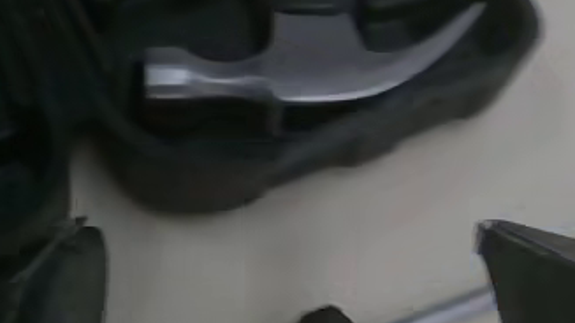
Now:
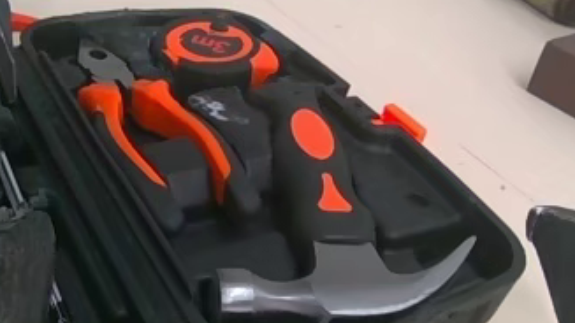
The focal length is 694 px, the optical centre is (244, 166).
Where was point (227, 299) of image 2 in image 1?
[154, 84]
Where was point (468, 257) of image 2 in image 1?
[470, 29]
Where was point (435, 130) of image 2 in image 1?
out of view
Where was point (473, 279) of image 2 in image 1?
[472, 57]
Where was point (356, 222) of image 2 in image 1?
out of view
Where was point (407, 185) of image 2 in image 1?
out of view
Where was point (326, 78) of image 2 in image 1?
out of view
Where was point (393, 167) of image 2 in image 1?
out of view
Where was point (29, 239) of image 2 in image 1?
on the gripper
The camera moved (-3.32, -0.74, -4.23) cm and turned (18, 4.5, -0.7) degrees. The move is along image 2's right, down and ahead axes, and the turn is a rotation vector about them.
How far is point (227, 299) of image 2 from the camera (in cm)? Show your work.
Match in image 1: (154, 84)
Lens distortion: small
Without the rotation = (154, 84) rotated by (-18, -4.5, 0.7) degrees = (96, 303)
Parallax in x = 96 − 227 = -131 px
Pixels from centre = 96 − 244 = -148 px
Depth = (focal length × move right − pixels from centre × move ahead) ÷ parallax = (694 × (-3.32) − (-148) × (-4.23)) ÷ (-131) = (-2304.08 − 626.04) ÷ (-131) = -2930.12 ÷ (-131) = 22.4 cm
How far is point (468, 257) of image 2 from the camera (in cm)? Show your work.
Match in image 1: (470, 29)
Lens distortion: small
Without the rotation = (470, 29) rotated by (-18, -4.5, 0.7) degrees = (409, 252)
Parallax in x = 409 − 468 = -59 px
Pixels from centre = 409 − 244 = 165 px
Depth = (focal length × move right − pixels from centre × move ahead) ÷ parallax = (694 × (-3.32) − 165 × (-4.23)) ÷ (-59) = (-2304.08 − (-697.95)) ÷ (-59) = -1606.13 ÷ (-59) = 27.2 cm
